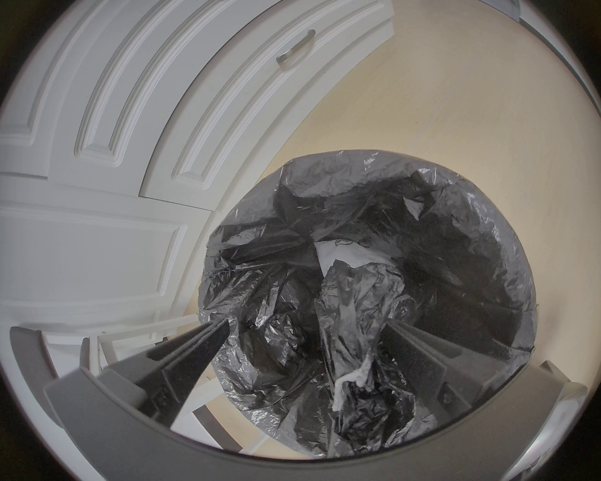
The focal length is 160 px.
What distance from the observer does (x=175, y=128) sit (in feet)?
0.62

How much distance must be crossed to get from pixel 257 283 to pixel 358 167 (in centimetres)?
12.4

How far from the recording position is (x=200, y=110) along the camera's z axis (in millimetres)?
196

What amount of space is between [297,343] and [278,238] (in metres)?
0.12

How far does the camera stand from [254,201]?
94 mm

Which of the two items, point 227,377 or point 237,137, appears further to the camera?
point 237,137

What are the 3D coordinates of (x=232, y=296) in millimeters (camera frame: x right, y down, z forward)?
(-58, 48, 129)

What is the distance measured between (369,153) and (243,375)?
18.8 cm

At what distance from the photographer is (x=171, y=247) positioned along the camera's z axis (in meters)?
0.35

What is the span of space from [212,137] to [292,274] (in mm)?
286

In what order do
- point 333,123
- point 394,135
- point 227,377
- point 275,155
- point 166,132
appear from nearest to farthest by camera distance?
point 227,377 → point 166,132 → point 394,135 → point 333,123 → point 275,155

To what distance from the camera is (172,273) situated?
1.326 feet

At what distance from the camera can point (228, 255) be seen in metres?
0.12

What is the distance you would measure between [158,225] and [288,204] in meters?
0.36

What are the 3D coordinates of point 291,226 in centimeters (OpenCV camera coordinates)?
(-0.6, -1.0, 11.5)

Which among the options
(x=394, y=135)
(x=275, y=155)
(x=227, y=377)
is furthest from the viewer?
(x=275, y=155)

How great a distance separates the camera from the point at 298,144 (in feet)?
1.19

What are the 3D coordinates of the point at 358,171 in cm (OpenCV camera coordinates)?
(2.8, -3.4, 7.2)

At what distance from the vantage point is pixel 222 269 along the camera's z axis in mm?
121

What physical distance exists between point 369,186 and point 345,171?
0.048ft

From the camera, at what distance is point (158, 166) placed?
0.688 ft

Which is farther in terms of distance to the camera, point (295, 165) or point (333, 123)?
point (333, 123)

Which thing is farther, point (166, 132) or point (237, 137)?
point (237, 137)
